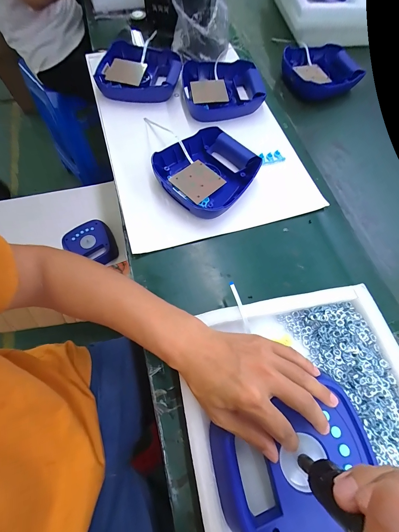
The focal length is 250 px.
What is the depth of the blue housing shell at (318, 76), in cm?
64.3
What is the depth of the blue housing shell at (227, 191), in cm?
47.7
